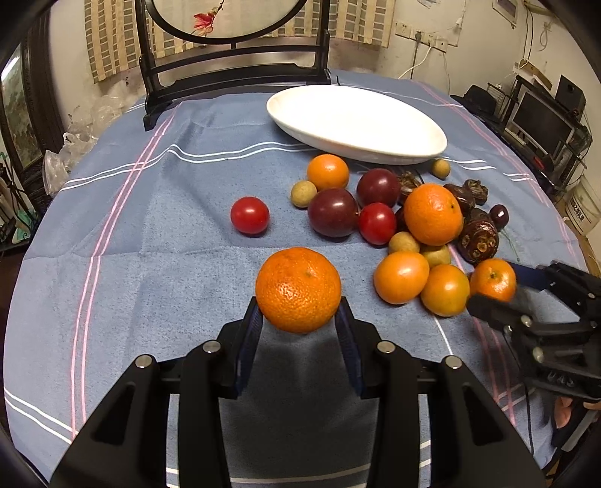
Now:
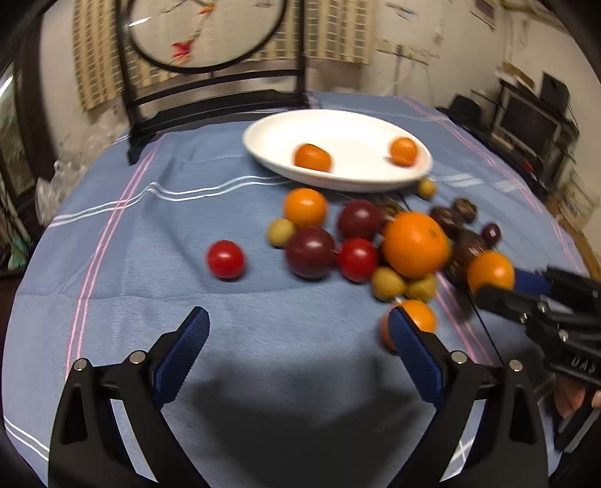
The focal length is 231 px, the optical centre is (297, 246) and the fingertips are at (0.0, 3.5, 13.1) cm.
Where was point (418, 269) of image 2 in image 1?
[437, 236]
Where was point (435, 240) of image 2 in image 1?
[453, 210]
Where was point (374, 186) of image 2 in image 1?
[392, 158]
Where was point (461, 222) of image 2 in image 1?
[472, 201]
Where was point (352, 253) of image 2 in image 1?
[373, 217]
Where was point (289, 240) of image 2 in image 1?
[312, 201]
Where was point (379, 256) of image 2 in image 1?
[397, 223]
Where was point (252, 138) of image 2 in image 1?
[274, 106]
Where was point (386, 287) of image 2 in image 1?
[404, 252]
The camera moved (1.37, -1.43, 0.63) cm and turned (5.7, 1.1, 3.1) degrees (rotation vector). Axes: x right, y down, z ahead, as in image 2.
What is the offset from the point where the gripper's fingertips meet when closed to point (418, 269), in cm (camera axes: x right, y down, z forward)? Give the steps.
Match in image 1: (437, 236)
Lens distortion: too large to triangulate
Depth by eye: about 13.2 cm
Right of the camera: about 7.7 cm
Down from the camera: about 1.5 cm
From the fingertips = (right, down, depth) - fingertips = (7.7, 1.5, 13.2) - (0.0, 3.5, 13.1) = (7.7, -2.0, 0.1) cm
If I closed now, would that point be between the fingertips? no
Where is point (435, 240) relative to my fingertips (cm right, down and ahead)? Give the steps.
Match in image 1: (453, 210)
Lens distortion: too large to triangulate
Depth by eye: about 12.8 cm
Right of the camera: about 8.7 cm
Down from the camera: about -0.4 cm
From the fingertips = (right, down, depth) - fingertips = (8.7, -0.4, 12.8) - (0.0, 3.5, 13.1) = (8.7, -3.9, -0.3) cm
If I closed now, would that point be between the fingertips? no
